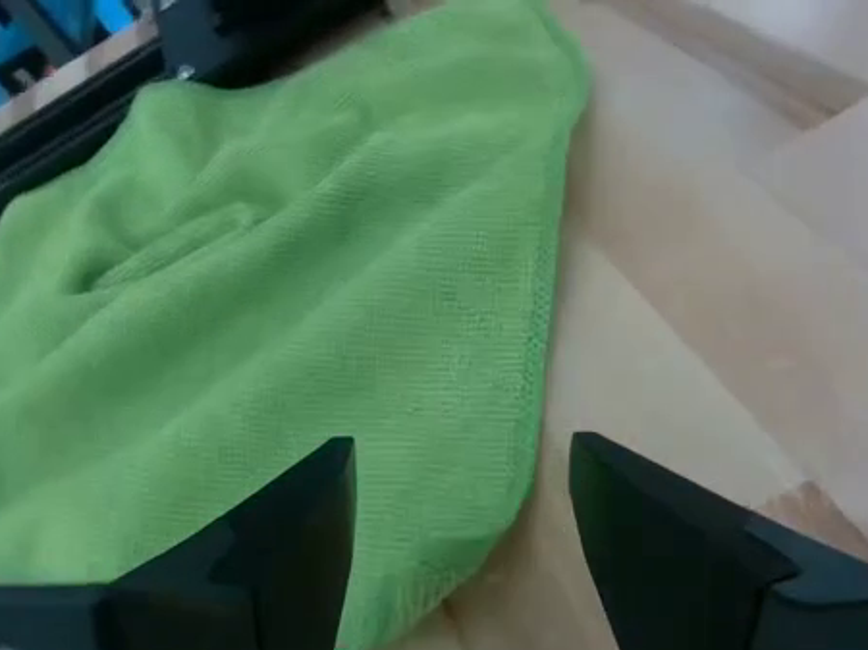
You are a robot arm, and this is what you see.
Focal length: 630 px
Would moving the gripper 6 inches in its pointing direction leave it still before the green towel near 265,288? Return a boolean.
false
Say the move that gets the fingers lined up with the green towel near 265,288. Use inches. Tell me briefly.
2.2 inches left and 0.2 inches up to line up with the green towel near 265,288.
